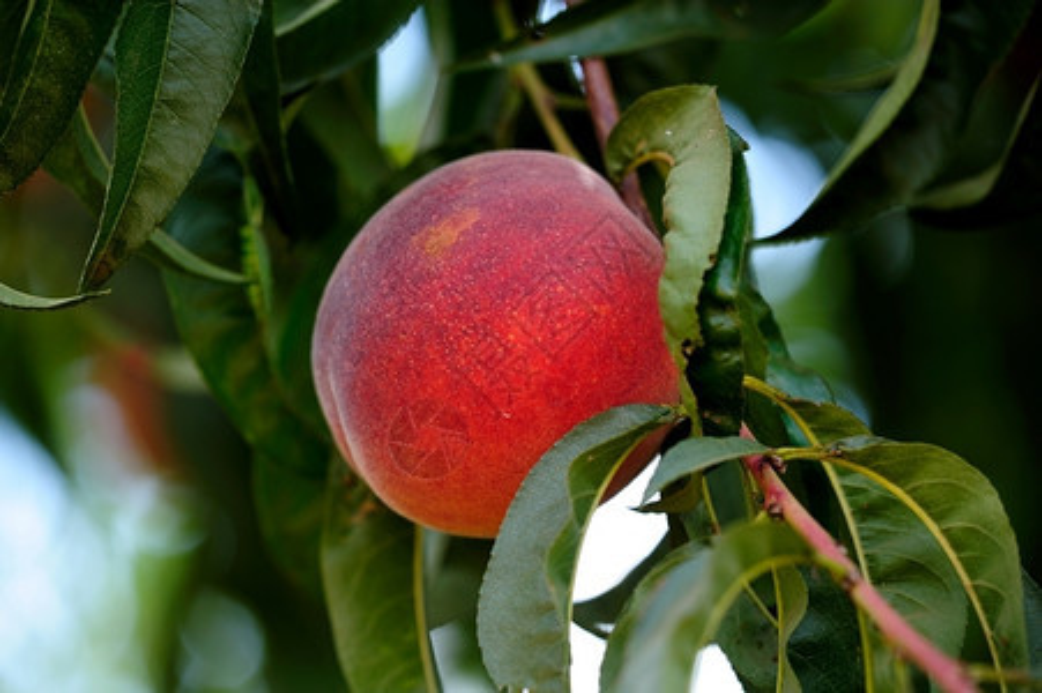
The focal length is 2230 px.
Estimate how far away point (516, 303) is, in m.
0.423
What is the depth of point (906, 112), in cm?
50.7
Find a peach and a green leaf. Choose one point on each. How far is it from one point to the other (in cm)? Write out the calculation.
Peach: at (488, 331), depth: about 42.1 cm
Green leaf: at (685, 197), depth: about 40.7 cm
Gap in the image plane: about 4.3 cm
Depth gap = 42.1 - 40.7 = 1.4 cm
Straight-line distance = sqrt(gap in the image plane^2 + depth gap^2) = sqrt(4.3^2 + 1.4^2) = 4.5 cm
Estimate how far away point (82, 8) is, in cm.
43.3
